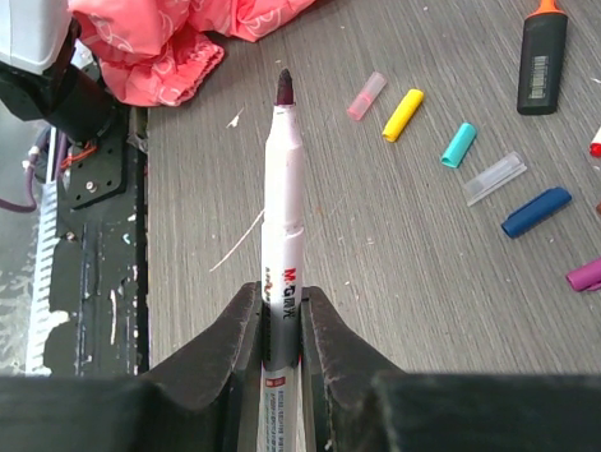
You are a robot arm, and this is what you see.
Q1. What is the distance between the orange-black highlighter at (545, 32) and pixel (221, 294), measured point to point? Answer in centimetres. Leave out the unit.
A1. 29.7

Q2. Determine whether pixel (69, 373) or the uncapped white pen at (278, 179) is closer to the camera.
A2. uncapped white pen at (278, 179)

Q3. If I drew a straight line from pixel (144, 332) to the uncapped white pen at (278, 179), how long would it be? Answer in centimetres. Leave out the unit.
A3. 34.5

